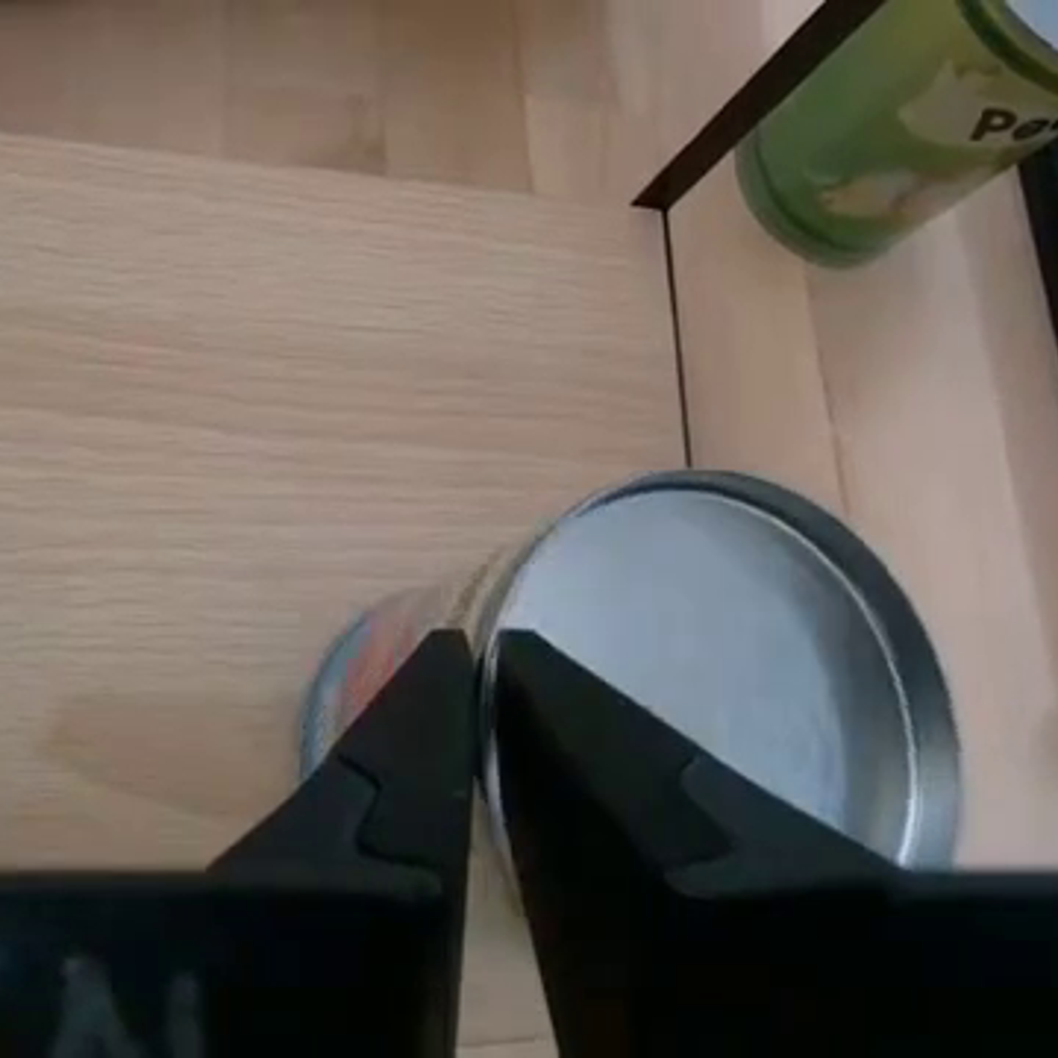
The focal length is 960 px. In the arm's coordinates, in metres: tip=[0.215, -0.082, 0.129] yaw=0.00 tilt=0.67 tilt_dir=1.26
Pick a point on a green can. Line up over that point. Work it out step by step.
Green can: pixel (965, 77)
Spot straight below the gripper: (333, 734)
Gap right in the picture ~ 0.155 m
Gap up in the picture ~ 0.165 m
Picture right, in the arm's axes = (cos(yaw), sin(yaw)) = (cos(0.00), sin(0.00)) = (1.000, 0.000)
Picture up, in the arm's axes = (-sin(yaw), cos(yaw)) = (0.000, 1.000)
Move = gap right * picture right + gap up * picture up = 0.155 * (1.000, 0.000) + 0.165 * (0.000, 1.000) = (0.155, 0.165) m
Goal = tip + move = (0.215, -0.082) + (0.155, 0.165) = (0.370, 0.083) m
Distance to move = sqrt(0.155**2 + 0.165**2) = 0.226 m
Lined up before moving (within 0.02 m)? 0.226 >= 0.02, so no
